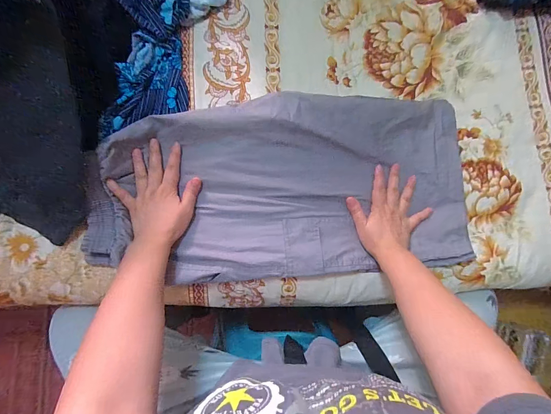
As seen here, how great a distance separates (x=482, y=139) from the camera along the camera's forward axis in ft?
1.737

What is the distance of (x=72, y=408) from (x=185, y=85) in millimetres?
427

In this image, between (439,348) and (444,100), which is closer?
(439,348)

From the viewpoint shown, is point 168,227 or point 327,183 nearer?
point 168,227

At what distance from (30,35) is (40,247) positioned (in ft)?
0.877

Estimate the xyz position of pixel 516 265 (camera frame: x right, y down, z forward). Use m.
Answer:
(0.402, 0.097, 0.508)

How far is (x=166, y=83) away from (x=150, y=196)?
0.577ft

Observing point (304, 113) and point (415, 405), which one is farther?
point (304, 113)

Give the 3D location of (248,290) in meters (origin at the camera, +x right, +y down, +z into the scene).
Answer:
(-0.043, 0.132, 0.480)

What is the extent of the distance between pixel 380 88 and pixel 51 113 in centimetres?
49.6

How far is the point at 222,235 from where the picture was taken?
0.459m

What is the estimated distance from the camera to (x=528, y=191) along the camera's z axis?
1.716ft

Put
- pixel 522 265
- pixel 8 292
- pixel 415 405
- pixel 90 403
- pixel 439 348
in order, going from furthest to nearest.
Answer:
pixel 522 265, pixel 8 292, pixel 439 348, pixel 90 403, pixel 415 405

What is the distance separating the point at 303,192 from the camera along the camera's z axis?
0.490 meters

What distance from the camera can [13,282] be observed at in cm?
42.4

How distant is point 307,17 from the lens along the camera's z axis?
537 mm

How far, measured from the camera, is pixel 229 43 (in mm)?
504

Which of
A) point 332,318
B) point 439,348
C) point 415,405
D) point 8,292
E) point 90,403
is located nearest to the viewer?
point 415,405

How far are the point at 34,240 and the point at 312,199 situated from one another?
404 mm

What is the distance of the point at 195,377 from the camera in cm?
44.4

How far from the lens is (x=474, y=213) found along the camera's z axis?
1.691 feet

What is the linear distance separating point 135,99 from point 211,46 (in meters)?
0.152

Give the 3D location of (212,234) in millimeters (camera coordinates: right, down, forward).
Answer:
(-95, 42, 457)
